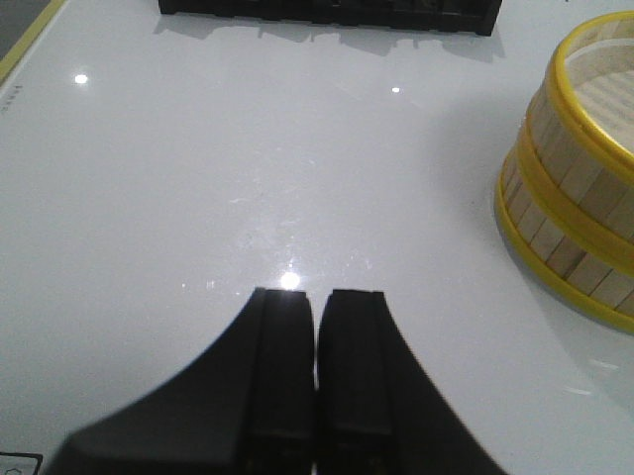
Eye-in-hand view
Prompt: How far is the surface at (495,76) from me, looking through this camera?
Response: It's 21in away.

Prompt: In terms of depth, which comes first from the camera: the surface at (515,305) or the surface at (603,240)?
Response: The surface at (603,240), by the look of it.

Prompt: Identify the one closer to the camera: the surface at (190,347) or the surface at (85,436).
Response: Closer: the surface at (85,436)

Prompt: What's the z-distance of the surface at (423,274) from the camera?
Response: 15in, roughly.

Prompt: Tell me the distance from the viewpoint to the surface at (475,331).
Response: Approximately 14in.

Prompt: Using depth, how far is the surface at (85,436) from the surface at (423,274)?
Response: Somewhere around 13in.

